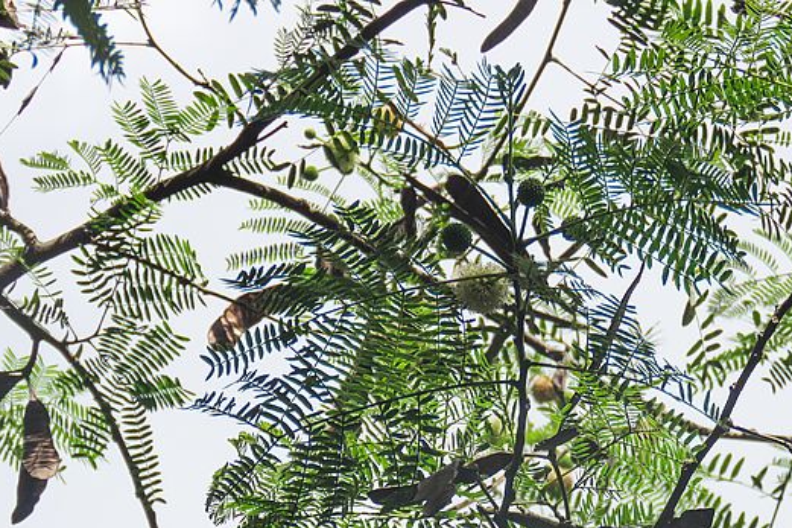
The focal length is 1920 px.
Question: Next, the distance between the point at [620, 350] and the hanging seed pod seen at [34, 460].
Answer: Somewhere around 68.7cm.

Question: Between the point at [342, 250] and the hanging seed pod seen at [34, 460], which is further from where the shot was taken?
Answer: Looks like the hanging seed pod seen at [34, 460].

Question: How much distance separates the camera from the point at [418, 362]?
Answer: Roughly 137.7cm.

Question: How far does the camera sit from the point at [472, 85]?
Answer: About 138.2cm from the camera.

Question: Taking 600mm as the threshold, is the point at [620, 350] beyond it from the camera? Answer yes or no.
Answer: yes

